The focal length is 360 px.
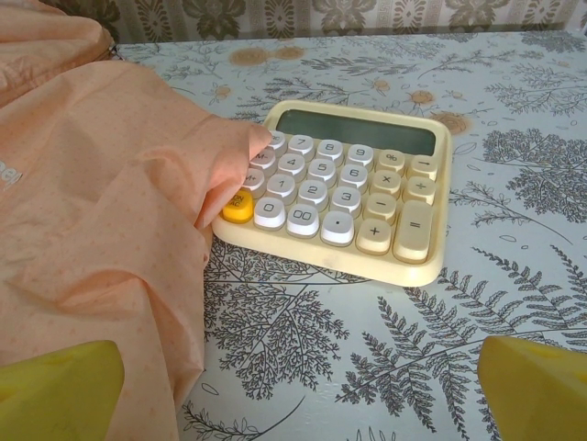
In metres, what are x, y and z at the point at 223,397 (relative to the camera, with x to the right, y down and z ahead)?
(-0.032, 0.077, 0.154)

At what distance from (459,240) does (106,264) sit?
0.178m

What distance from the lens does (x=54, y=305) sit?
0.136m

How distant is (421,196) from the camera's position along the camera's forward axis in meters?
0.191

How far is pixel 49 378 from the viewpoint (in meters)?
0.071

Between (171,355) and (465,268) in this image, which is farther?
(465,268)

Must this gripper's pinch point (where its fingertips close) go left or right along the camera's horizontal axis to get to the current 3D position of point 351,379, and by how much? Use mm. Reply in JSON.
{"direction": "right", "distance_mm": 23}

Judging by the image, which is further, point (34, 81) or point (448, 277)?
point (34, 81)

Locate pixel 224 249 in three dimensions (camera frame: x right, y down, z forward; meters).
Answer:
(-0.041, 0.017, 0.205)

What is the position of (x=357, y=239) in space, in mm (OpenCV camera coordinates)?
(30, 10, 179)

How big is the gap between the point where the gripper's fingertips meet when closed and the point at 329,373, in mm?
74

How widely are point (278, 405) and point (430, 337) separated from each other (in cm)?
7.6

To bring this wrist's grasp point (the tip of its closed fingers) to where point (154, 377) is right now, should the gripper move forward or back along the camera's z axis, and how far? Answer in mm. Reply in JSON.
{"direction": "forward", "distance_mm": 23}

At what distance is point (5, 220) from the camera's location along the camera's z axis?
0.187m

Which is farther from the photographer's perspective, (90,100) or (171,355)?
(90,100)

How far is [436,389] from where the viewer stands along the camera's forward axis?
6.00 inches

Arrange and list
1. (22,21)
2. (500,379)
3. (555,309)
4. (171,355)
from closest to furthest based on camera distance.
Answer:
(500,379), (171,355), (555,309), (22,21)

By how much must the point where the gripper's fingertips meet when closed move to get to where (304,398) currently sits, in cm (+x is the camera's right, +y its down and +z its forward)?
(0.3, 4.0, 5.9)

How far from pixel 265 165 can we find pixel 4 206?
0.503ft

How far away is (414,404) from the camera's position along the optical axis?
0.489ft

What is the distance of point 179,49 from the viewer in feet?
1.226

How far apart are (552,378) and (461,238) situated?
14.3 cm

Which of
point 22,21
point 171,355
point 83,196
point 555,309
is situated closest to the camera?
point 171,355

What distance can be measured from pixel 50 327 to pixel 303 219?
0.374 feet

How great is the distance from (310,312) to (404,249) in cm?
5.5

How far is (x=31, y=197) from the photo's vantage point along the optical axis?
0.194 meters

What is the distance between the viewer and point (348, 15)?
15.38 inches
